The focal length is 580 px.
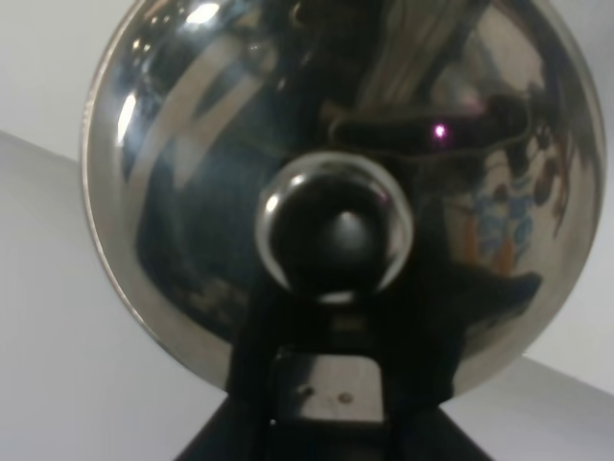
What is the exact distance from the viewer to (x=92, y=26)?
0.296 meters

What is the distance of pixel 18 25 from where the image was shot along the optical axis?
31.9 centimetres

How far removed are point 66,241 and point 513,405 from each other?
34.0 cm

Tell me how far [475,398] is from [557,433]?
6.0 centimetres

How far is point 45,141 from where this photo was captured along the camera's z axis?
428 millimetres

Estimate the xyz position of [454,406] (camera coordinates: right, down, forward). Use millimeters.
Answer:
(103, 125, 412)

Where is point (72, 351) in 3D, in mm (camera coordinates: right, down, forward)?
(-159, 84, 399)

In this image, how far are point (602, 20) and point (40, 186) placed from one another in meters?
0.380

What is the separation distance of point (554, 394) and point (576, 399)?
16mm

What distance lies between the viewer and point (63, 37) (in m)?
0.313

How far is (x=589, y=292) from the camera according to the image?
32.2 cm

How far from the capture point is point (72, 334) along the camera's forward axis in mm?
403

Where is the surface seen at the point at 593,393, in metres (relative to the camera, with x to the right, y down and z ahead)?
(0.204, 0.117, 0.419)

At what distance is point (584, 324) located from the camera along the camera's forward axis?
35.1cm

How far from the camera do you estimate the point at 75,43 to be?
0.313 metres

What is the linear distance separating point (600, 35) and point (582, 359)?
26.1 centimetres

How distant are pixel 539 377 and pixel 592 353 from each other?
55 millimetres

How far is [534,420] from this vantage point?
41.1 centimetres
